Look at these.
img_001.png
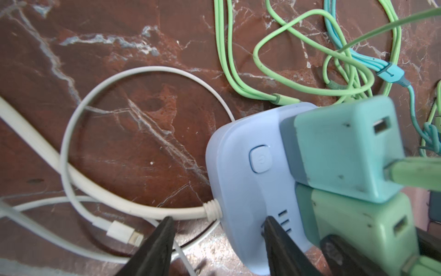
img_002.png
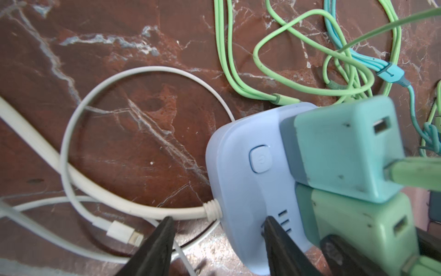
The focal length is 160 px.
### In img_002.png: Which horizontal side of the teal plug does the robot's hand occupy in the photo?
Left

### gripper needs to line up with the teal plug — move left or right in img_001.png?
Right

